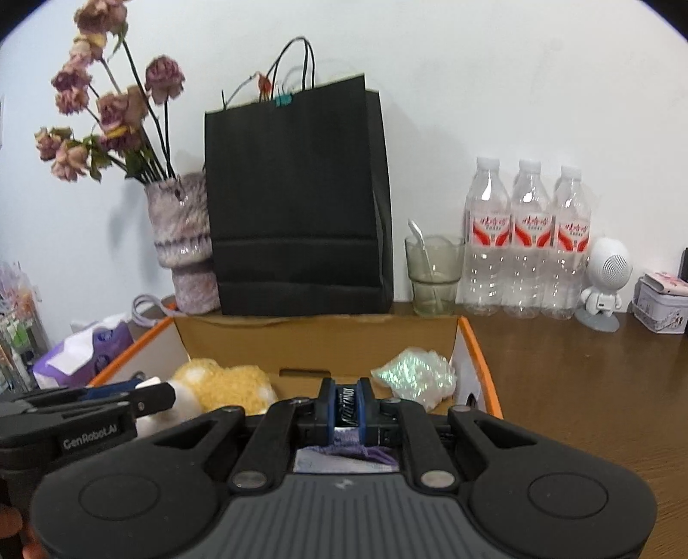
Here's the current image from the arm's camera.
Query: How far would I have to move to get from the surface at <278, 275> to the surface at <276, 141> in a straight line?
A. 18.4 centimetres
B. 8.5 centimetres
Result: A
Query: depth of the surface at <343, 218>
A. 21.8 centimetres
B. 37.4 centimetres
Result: B
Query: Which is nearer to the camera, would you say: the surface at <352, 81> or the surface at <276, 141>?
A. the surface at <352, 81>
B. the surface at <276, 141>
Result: A
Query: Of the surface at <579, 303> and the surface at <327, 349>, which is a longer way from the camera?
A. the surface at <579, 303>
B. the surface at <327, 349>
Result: A
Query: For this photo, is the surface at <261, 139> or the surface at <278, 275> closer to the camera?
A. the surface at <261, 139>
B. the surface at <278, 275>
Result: A
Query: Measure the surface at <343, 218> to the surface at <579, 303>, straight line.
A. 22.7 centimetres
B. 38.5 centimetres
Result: B
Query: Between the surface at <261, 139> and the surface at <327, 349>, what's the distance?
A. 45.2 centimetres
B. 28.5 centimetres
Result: B
